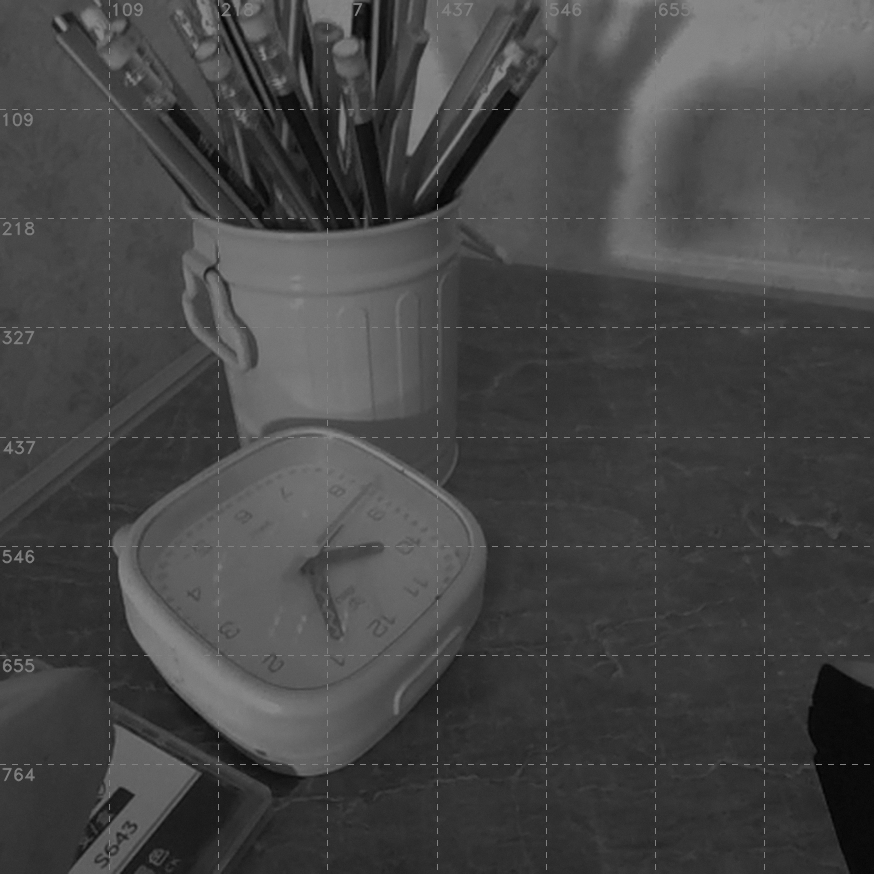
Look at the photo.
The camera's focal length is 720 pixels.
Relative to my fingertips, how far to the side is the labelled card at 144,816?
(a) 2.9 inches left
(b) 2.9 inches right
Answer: (a)
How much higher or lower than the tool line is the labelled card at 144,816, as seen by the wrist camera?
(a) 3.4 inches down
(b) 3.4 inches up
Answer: (a)
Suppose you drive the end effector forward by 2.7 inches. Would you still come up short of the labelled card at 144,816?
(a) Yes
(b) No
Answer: (b)
